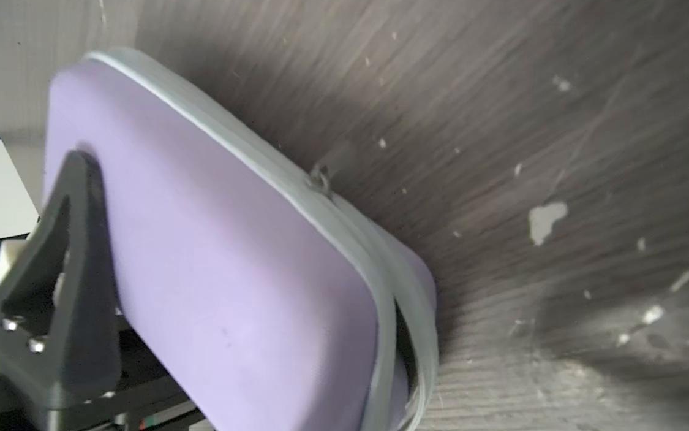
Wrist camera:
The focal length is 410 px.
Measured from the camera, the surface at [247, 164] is 4.8 inches away.
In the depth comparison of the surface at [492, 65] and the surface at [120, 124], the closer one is the surface at [492, 65].
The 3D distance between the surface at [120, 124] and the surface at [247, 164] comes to 1.9 inches.
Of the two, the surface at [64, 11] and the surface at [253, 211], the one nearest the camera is the surface at [253, 211].
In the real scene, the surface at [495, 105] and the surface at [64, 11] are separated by 11.0 inches, point to point.
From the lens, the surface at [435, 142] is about 4.2 inches away.
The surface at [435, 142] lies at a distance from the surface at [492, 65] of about 0.9 inches.
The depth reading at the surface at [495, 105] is 3.7 inches.
